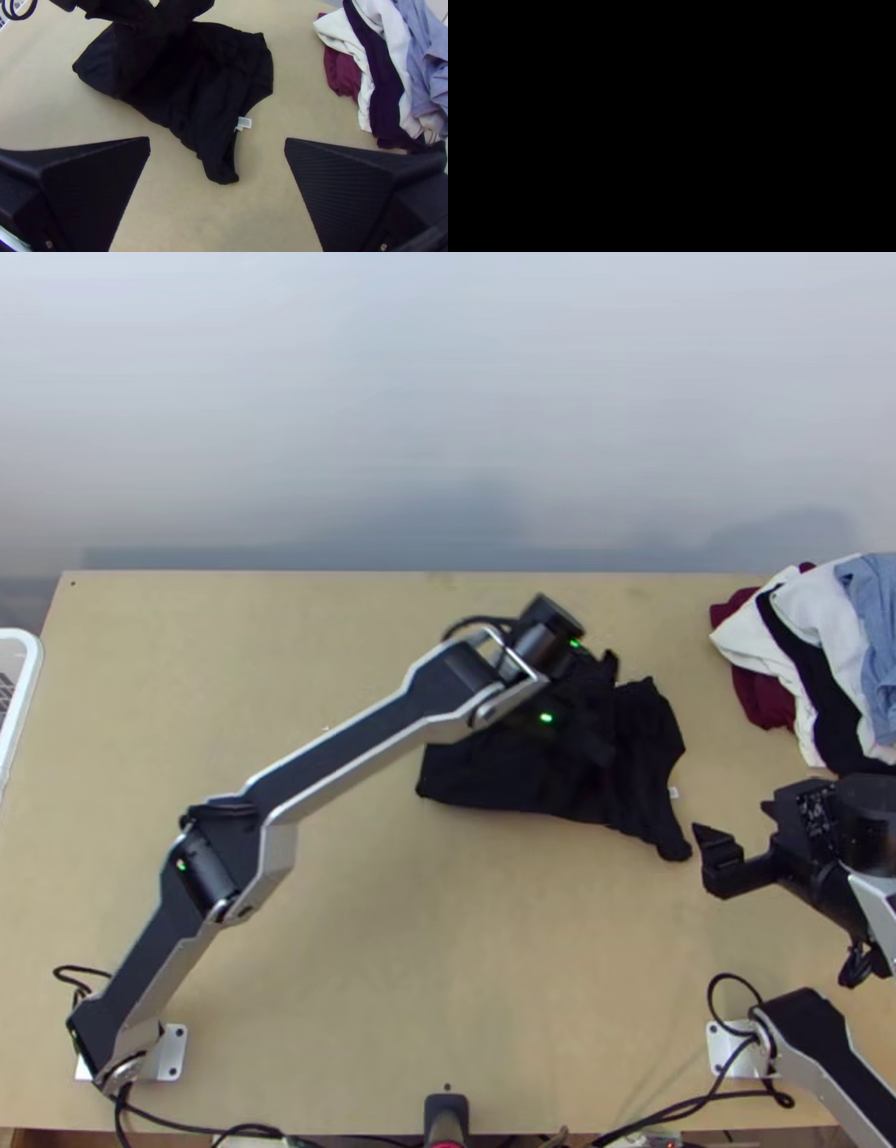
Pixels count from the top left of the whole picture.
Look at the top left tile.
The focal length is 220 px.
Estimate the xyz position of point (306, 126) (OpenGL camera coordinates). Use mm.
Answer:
(128, -3, -320)

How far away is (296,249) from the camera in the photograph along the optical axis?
251 mm

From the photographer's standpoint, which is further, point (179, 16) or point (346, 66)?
point (346, 66)

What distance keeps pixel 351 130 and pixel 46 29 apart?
74.8 cm

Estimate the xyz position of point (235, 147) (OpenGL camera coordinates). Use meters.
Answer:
(0.016, -0.031, -0.306)

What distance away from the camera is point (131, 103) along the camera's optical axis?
31.6cm

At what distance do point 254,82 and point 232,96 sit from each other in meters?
0.046

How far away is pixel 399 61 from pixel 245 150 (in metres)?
0.271

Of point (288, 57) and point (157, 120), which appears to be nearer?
point (157, 120)

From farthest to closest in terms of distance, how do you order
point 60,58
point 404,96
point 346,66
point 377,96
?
point 60,58 → point 346,66 → point 377,96 → point 404,96

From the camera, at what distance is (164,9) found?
7.98 inches

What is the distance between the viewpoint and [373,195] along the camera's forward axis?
49 mm

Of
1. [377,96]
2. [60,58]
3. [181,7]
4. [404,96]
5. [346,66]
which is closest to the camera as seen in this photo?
[181,7]

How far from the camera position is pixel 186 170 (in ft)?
0.959

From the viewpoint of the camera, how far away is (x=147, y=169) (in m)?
0.290

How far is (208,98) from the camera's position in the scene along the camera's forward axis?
1.026 feet

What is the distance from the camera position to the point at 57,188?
0.045 metres

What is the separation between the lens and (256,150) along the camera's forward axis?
305mm

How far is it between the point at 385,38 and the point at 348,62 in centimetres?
8.3

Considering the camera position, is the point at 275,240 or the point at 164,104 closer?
the point at 275,240

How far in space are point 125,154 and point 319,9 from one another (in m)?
0.530

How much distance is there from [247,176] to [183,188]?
0.088m

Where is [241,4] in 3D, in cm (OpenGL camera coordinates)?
(4.1, 26.8, -42.9)
